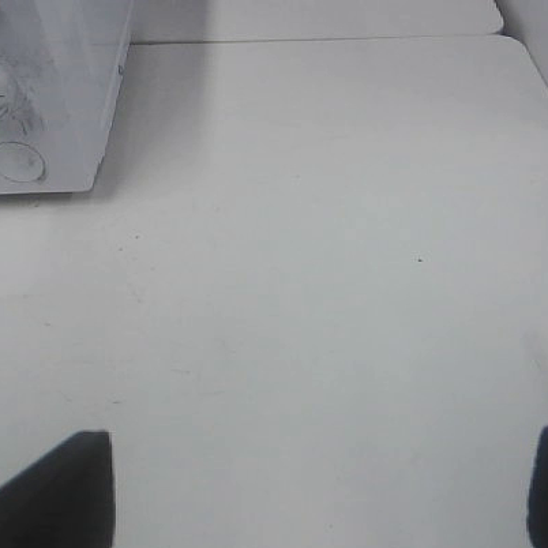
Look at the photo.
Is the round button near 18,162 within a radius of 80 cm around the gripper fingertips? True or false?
true
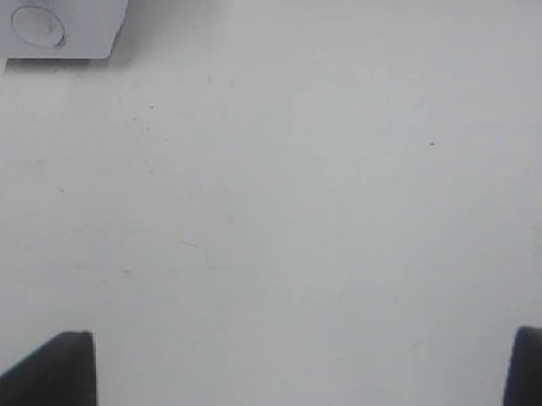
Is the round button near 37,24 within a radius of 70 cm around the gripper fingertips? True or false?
true
